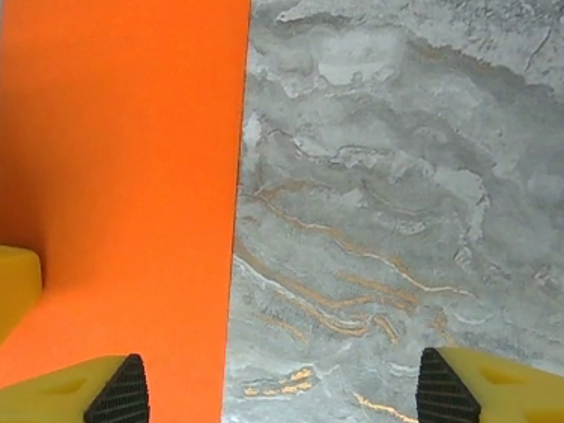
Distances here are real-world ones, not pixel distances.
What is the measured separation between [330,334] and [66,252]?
90mm

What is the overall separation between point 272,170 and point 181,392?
2.84 inches

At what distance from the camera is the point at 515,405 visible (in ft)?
0.24

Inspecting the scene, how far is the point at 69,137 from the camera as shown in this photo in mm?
188

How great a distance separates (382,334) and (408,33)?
7.7 centimetres

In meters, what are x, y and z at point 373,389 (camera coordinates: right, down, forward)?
(0.024, 0.045, 0.156)

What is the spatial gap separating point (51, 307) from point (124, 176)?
51mm

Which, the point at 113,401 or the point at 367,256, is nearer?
the point at 113,401

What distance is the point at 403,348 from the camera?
152 mm

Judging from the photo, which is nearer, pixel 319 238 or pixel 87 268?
pixel 319 238

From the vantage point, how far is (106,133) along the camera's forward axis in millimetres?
184

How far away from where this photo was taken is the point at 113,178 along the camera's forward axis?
0.603 ft

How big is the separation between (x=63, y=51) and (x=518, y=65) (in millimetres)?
138

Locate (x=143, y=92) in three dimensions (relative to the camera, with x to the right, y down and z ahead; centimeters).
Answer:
(-4.3, -3.7, 17.9)

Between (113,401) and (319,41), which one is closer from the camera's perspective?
(113,401)

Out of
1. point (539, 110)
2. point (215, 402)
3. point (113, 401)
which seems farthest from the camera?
point (215, 402)

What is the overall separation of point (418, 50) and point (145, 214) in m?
0.09

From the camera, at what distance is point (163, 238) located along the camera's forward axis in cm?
17.9

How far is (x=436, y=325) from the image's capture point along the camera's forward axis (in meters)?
0.15

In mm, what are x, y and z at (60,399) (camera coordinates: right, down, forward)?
(-28, 24, 76)

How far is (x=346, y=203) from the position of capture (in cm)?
15.7

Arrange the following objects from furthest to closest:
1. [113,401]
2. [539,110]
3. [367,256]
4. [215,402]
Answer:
[215,402] → [367,256] → [539,110] → [113,401]

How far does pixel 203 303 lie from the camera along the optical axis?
0.581 ft
